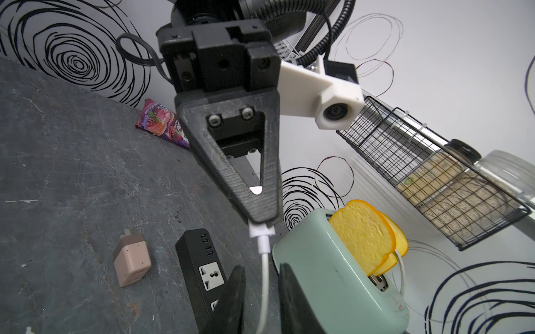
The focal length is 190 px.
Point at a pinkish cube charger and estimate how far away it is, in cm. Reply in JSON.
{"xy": [131, 260], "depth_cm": 22.6}
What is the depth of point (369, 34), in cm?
56.4
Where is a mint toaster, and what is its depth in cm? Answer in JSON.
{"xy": [332, 274], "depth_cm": 32.9}
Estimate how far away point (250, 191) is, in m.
0.10
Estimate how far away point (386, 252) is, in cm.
30.5
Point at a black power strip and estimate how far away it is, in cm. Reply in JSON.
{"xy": [199, 260], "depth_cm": 29.2}
